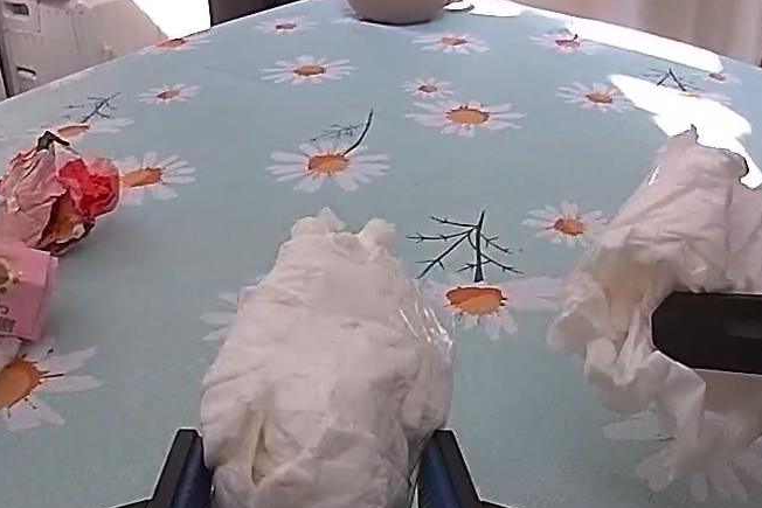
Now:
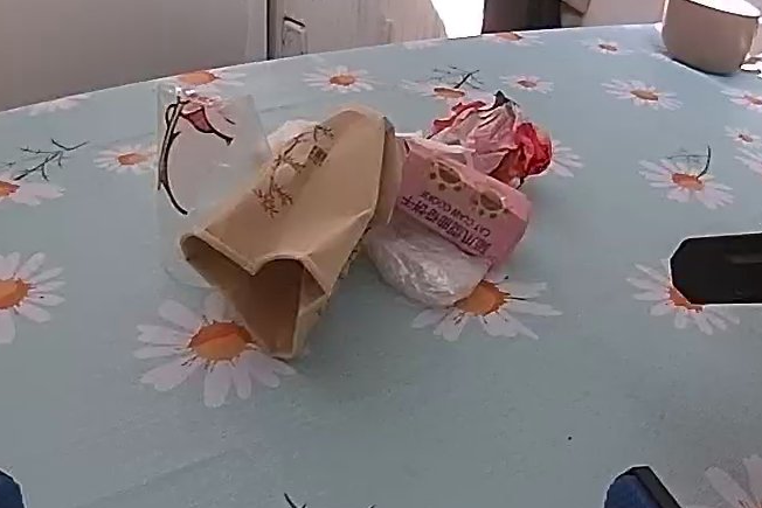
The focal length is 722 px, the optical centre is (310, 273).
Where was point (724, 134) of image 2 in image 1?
[398, 92]
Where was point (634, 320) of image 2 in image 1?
[187, 373]
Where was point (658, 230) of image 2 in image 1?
[264, 239]
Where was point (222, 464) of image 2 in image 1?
out of view
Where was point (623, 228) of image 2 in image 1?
[218, 248]
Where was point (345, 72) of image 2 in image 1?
out of view
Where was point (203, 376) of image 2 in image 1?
out of view
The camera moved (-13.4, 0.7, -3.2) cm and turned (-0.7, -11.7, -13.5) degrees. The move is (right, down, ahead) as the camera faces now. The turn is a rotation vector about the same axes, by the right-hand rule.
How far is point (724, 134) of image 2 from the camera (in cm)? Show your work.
Same point in image 1: (398, 92)
Lens distortion: too large to triangulate
Depth by eye ≈ 46.8 cm
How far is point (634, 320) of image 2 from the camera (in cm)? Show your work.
Same point in image 1: (187, 373)
Lens distortion: too large to triangulate
Depth by eye ≈ 28.4 cm
